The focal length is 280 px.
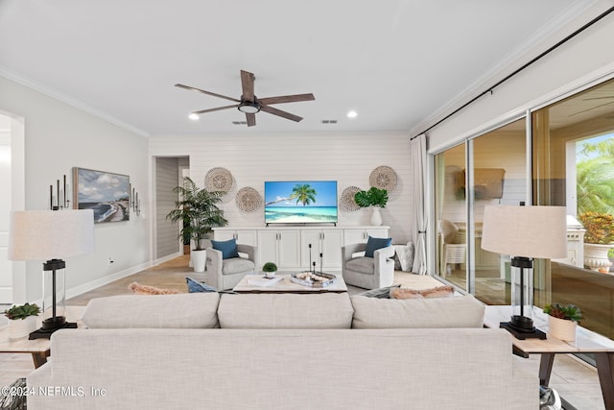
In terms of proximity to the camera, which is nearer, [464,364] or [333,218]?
[464,364]

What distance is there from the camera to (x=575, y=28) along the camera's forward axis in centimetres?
217

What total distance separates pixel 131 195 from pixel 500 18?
19.3 ft

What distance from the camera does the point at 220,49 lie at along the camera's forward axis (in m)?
2.69

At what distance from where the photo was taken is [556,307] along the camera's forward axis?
5.15ft

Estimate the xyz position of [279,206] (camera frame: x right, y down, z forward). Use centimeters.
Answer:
(-54, 4, 562)

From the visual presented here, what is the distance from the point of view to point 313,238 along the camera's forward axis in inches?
208

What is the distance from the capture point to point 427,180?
5133 millimetres

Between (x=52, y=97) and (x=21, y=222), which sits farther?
(x=52, y=97)

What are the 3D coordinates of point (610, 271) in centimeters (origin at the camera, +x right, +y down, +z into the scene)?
(220, 48, 206)

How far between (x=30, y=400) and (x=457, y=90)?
4674mm

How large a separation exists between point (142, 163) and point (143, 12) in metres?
4.13

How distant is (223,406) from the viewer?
1261 millimetres

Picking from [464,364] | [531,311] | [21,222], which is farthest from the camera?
[531,311]

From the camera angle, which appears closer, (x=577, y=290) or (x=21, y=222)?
(x=21, y=222)

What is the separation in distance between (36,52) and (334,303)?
361cm

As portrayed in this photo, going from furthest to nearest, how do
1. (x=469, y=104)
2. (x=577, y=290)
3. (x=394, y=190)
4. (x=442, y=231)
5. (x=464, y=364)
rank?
(x=394, y=190), (x=442, y=231), (x=469, y=104), (x=577, y=290), (x=464, y=364)

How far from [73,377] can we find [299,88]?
3378mm

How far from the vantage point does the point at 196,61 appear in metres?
2.91

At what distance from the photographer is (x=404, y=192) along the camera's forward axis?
575 centimetres

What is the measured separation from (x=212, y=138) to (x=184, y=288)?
3.02m

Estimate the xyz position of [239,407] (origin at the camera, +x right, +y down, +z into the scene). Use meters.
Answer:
(-0.30, 0.90, 1.26)

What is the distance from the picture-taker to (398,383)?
49.2 inches
